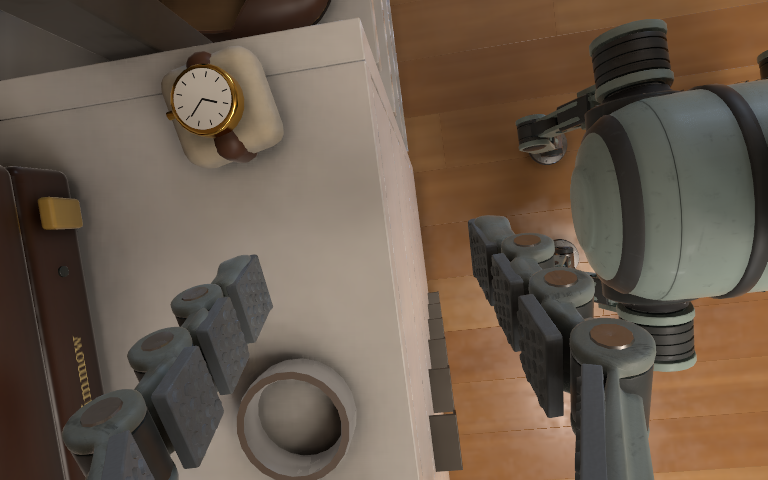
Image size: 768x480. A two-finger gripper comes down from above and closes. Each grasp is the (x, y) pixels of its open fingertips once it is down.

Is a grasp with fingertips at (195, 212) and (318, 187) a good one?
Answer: No

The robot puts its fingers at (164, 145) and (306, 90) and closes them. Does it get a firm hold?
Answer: Yes

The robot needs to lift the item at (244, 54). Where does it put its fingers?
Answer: [[170, 137], [295, 88]]

